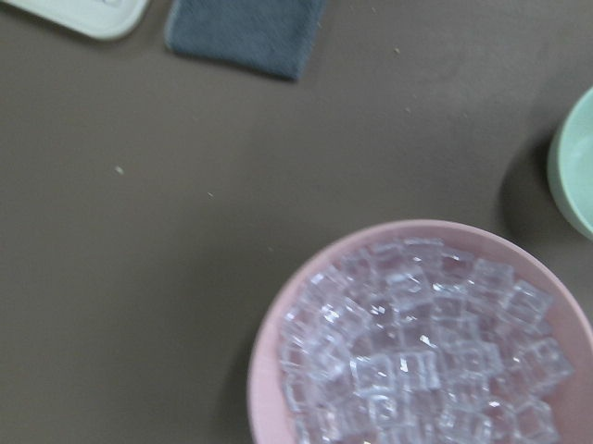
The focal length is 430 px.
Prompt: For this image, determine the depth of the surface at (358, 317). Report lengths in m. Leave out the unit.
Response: 0.293

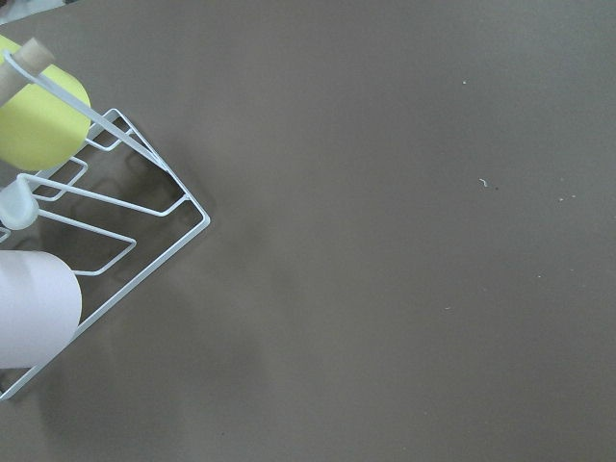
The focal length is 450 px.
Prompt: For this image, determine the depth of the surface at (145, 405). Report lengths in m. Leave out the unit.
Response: 0.358

